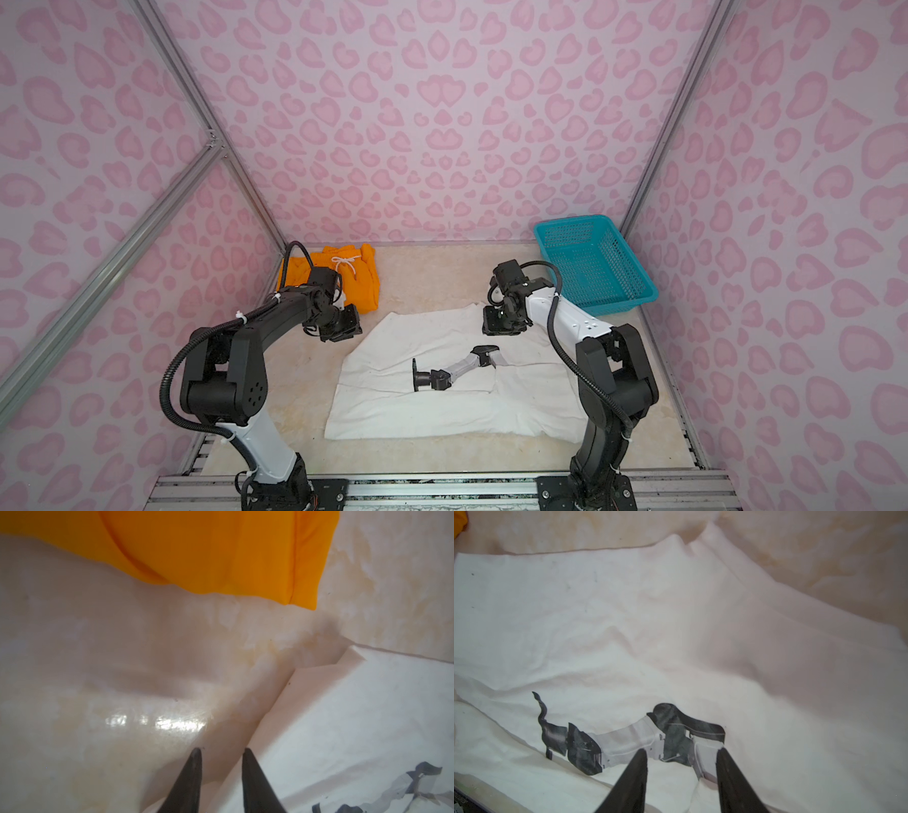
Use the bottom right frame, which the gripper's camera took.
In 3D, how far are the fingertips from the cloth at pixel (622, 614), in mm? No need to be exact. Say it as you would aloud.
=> One hundred thirty-one millimetres.
